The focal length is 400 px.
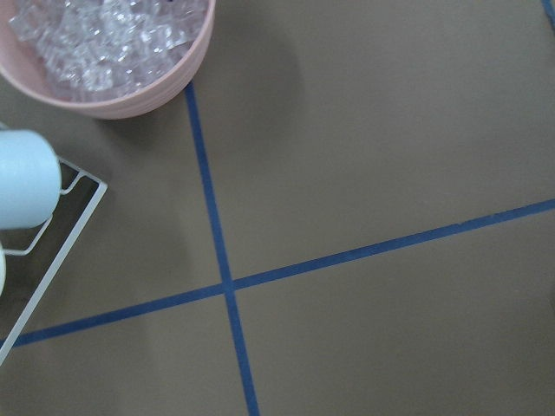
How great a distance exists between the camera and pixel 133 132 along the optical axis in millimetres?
415

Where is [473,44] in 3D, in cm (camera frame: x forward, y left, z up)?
(43.2, -21.0, 17.8)

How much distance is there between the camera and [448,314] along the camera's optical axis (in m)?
0.382

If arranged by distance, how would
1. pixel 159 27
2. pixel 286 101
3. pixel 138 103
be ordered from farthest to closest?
1. pixel 286 101
2. pixel 159 27
3. pixel 138 103

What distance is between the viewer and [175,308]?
38.4cm

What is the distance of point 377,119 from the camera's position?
0.417m

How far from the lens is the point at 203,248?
0.394m

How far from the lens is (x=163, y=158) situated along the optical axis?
1.347 ft

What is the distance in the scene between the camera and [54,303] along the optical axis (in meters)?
0.385

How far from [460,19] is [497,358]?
352mm

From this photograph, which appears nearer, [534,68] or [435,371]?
[435,371]

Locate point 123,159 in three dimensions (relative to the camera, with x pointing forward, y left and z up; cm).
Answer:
(41.0, 15.7, 5.1)

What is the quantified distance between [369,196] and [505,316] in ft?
0.558

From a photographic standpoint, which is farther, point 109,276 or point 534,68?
point 534,68

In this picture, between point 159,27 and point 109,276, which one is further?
point 109,276

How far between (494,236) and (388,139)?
14.1cm

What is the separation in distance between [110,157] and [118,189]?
0.035 metres

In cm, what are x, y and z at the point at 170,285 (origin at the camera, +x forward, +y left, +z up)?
(38.8, 10.3, -7.2)

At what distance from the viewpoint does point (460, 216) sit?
399 millimetres

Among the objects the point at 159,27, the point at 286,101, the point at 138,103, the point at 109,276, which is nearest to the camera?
the point at 138,103

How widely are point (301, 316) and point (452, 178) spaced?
20.5 cm

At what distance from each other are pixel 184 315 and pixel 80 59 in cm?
25.2

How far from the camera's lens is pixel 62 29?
1.187 ft
